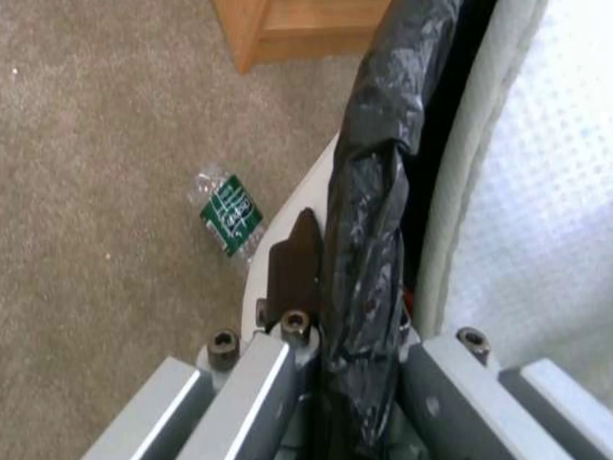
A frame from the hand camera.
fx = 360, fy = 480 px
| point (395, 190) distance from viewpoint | 9.2 cm |
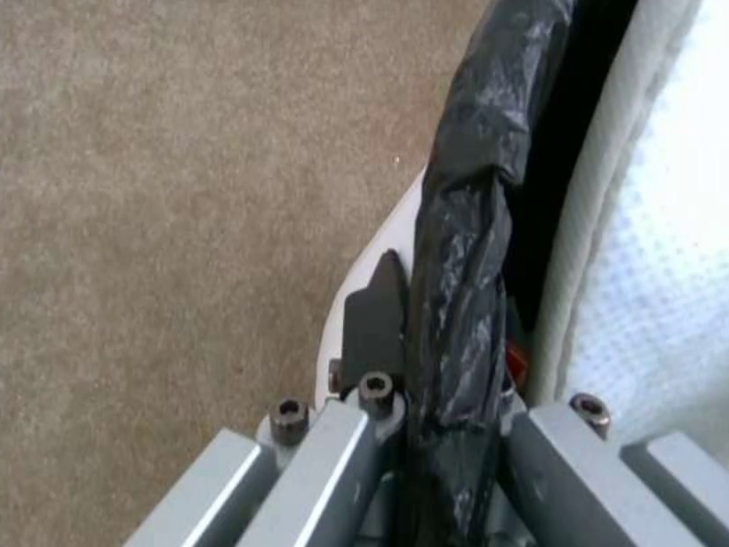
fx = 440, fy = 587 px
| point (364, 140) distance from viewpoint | 48.8 cm |
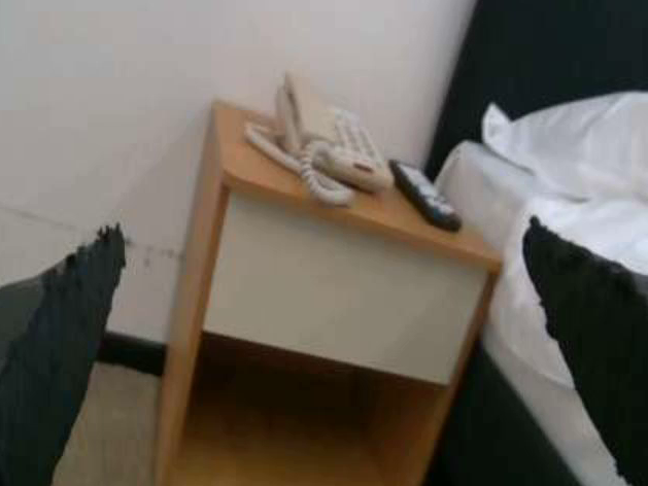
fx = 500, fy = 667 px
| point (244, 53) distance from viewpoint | 79.9 cm |
